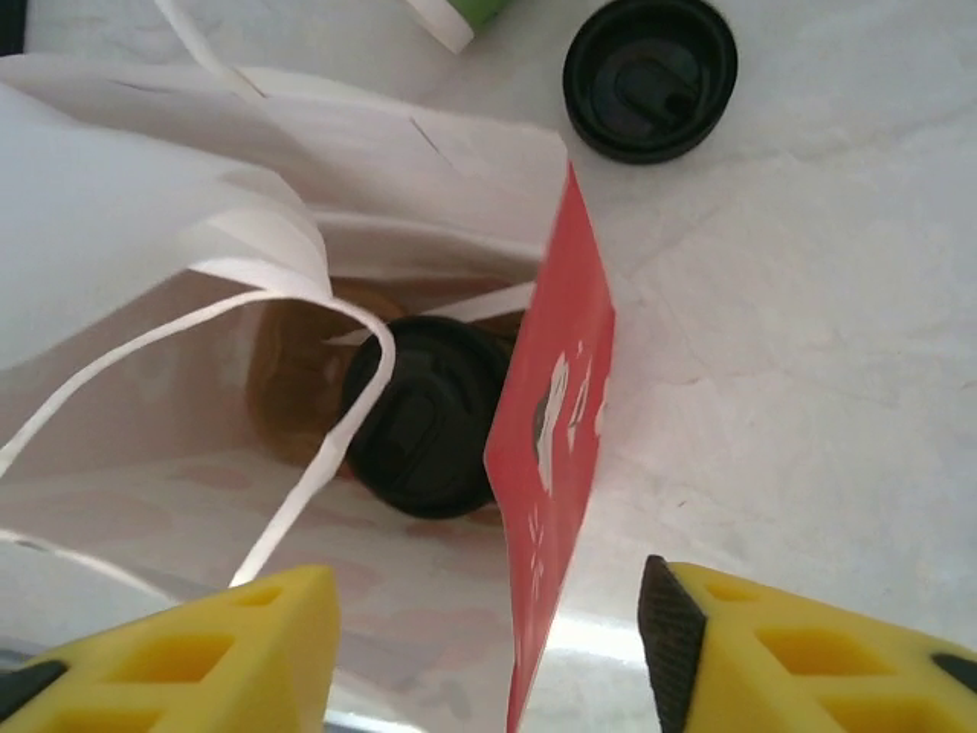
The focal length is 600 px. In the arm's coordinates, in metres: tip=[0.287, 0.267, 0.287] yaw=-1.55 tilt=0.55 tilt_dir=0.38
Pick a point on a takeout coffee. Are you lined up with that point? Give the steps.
Takeout coffee: at (429, 417)
Going straight down, the gripper lands at: (585, 451)
Error right in the image ≈ -0.056 m
Error up in the image ≈ 0.024 m
Image right, in the arm's axes = (cos(yaw), sin(yaw)) = (cos(-1.55), sin(-1.55)) = (0.021, -1.000)
Image up, in the arm's axes = (-sin(yaw), cos(yaw)) = (1.000, 0.021)
Move = error right * image right + error up * image up = -0.056 * (0.021, -1.000) + 0.024 * (1.000, 0.021) = (0.023, 0.057) m
Target = tip + move = (0.287, 0.267) + (0.023, 0.057) = (0.310, 0.324) m
Length of the move = sqrt(0.023^2 + 0.057^2) = 0.061 m
Lined up (within 0.02 m)? 0.061 >= 0.02, so no
